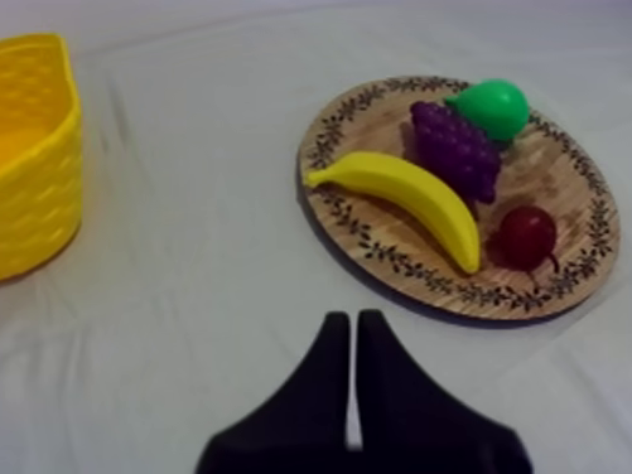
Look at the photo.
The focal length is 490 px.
Find the depth of the pear at 492,106. 47.0 cm
Find the depth of the surface at 495,373. 33.6 cm
Find the depth of the surface at 88,382. 32.5 cm
Find the depth of the surface at 27,351. 33.4 cm
Find the depth of the surface at 54,269. 38.7 cm
Find the depth of the surface at 550,231. 38.0 cm
